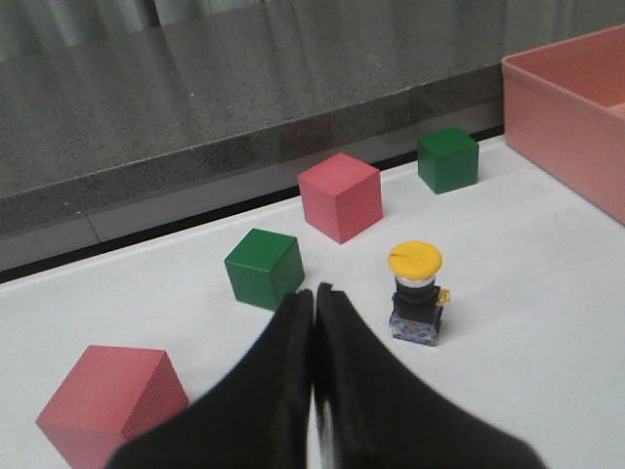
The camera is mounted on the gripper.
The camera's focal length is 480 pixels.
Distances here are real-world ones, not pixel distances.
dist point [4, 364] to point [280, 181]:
0.31 m
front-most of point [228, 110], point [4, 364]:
Point [4, 364]
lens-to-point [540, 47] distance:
0.51 m
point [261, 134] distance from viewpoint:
0.50 m
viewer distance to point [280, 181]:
0.54 m
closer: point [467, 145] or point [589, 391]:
Point [589, 391]
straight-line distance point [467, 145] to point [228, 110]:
0.26 m
